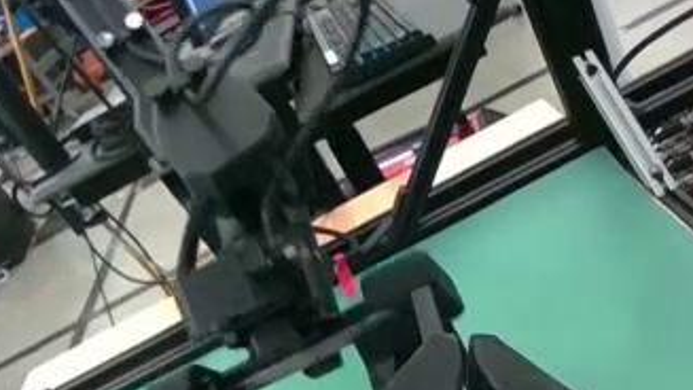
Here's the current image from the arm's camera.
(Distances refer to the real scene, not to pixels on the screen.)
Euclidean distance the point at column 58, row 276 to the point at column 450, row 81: 147.6 in
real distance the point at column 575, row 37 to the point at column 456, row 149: 9.1 in
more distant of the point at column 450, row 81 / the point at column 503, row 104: the point at column 503, row 104
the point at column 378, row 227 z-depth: 28.9 in
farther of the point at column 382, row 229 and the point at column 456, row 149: the point at column 456, row 149
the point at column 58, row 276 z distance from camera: 155.3 in
